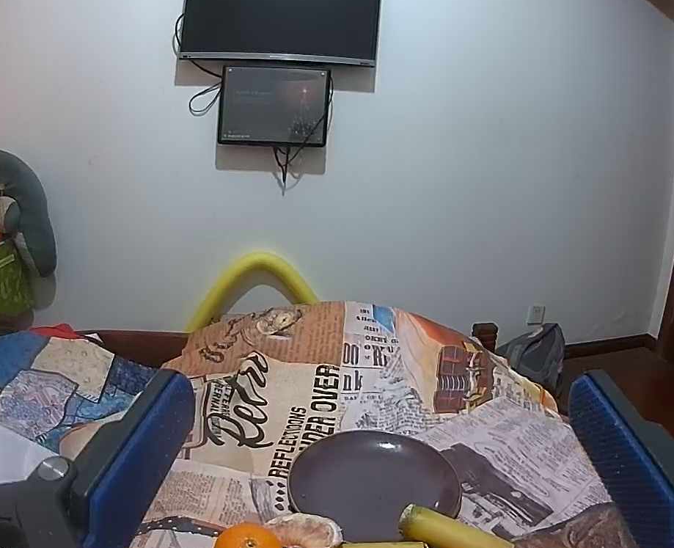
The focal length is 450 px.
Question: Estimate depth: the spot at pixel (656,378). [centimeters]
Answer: Around 183 centimeters

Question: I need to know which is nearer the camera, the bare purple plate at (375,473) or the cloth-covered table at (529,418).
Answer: The bare purple plate

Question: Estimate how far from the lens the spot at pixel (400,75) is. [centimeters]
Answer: Around 161 centimeters

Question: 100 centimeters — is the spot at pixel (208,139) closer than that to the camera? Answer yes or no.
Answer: No

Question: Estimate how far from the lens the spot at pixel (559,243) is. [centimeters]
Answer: Around 191 centimeters

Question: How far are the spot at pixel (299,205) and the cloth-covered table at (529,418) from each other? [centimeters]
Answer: Around 126 centimeters

